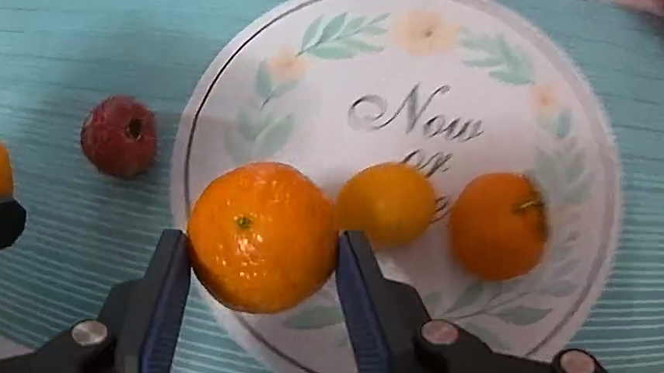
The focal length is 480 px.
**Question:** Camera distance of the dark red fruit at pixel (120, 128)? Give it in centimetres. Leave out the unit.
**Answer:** 18.3

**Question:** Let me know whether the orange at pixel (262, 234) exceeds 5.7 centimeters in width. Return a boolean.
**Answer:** false

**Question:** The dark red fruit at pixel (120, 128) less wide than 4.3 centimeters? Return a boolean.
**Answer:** true

